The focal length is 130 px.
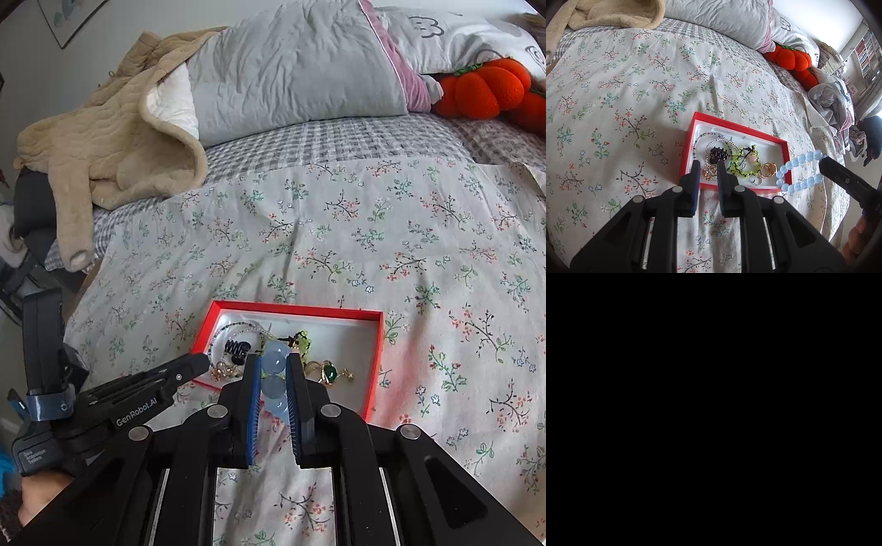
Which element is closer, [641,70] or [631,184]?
[631,184]

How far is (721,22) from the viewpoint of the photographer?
43.7cm

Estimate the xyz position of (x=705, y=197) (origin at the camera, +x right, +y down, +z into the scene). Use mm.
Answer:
(-5, 97, 175)

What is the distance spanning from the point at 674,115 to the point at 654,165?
0.090 metres

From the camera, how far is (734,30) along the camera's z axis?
46.9cm

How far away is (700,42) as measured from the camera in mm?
316

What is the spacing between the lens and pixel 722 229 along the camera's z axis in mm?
155

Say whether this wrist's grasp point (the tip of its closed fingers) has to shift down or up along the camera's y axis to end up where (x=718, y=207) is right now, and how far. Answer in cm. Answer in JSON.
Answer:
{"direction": "down", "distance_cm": 7.8}

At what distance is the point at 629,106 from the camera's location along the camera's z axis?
0.619 ft

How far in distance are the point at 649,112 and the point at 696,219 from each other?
7.25 inches

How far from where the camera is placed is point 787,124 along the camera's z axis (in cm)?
35.6

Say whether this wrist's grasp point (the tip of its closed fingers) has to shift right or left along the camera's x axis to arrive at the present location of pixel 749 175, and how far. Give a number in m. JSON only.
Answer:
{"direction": "right", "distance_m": 0.060}

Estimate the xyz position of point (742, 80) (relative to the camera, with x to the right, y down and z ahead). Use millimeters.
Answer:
(104, -160, 362)

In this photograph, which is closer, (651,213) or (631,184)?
(651,213)

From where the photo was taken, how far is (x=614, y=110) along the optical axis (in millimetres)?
174

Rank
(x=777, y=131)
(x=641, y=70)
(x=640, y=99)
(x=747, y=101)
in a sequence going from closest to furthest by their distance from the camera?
(x=640, y=99), (x=641, y=70), (x=777, y=131), (x=747, y=101)

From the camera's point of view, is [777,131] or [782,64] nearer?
[777,131]

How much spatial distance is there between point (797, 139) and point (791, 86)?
0.338m

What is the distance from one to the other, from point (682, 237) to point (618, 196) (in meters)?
0.103

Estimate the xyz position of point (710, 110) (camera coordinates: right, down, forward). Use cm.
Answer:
(0.4, -4.3, 24.9)

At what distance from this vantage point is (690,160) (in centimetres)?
15.2

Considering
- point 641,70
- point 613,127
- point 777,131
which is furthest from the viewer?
point 777,131

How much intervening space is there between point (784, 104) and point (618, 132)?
0.503 meters

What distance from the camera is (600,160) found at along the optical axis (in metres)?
0.132

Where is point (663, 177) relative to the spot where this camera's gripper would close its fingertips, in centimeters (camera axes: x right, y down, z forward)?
(-6.3, 2.8, 3.5)

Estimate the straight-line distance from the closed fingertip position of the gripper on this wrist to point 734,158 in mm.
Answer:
57

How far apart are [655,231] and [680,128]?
177mm
